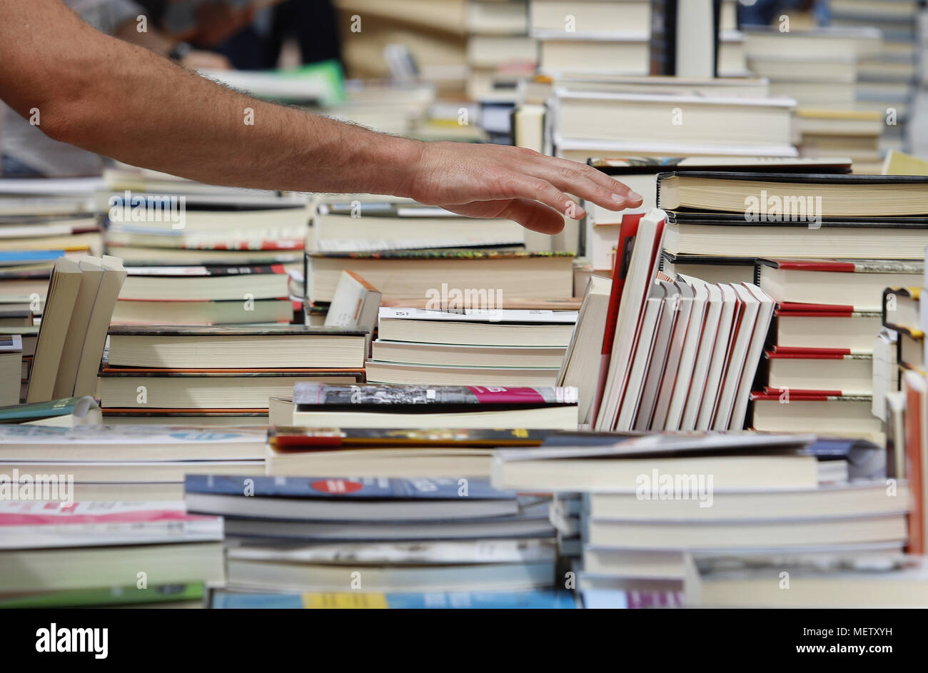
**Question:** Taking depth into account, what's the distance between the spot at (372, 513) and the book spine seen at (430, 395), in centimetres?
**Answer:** 15 cm

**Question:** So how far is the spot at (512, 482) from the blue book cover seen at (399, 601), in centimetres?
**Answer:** 10 cm

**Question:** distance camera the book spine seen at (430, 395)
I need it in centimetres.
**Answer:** 101 cm

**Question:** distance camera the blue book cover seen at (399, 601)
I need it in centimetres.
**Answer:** 86 cm

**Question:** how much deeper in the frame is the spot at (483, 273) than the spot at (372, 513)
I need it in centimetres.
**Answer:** 45 cm

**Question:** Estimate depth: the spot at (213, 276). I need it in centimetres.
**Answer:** 136 cm

